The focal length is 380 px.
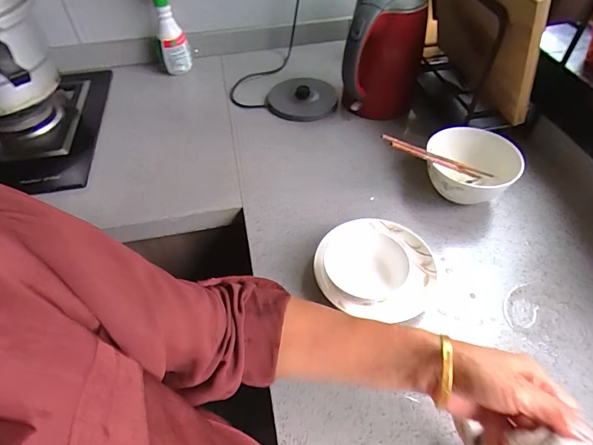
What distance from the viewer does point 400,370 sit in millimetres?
323

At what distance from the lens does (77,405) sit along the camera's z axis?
177mm

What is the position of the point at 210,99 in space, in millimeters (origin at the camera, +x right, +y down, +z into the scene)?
(-201, -289, 901)

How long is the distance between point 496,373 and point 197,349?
22.8 centimetres

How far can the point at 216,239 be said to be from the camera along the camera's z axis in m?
0.713

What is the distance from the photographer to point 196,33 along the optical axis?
1101 millimetres

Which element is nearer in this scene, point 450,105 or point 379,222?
point 379,222

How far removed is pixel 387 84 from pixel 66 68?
2.766ft

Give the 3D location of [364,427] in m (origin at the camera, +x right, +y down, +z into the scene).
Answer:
(0.079, 0.239, 0.448)

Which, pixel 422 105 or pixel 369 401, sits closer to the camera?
pixel 369 401

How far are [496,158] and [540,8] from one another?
0.772 feet

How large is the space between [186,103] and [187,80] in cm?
11.1

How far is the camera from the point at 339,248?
0.552 m

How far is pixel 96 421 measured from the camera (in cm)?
18.3

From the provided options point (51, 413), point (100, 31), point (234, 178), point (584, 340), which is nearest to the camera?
point (51, 413)

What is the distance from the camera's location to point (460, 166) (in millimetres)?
671

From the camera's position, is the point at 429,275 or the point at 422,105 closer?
the point at 429,275

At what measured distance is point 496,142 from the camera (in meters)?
0.676

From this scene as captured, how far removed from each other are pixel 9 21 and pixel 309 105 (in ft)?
1.890

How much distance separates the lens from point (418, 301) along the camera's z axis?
560 mm

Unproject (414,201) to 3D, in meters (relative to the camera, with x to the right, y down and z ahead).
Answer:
(0.208, -0.036, 0.677)

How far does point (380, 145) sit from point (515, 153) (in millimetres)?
240

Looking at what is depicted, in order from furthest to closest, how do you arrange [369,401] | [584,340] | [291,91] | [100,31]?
[100,31], [291,91], [584,340], [369,401]
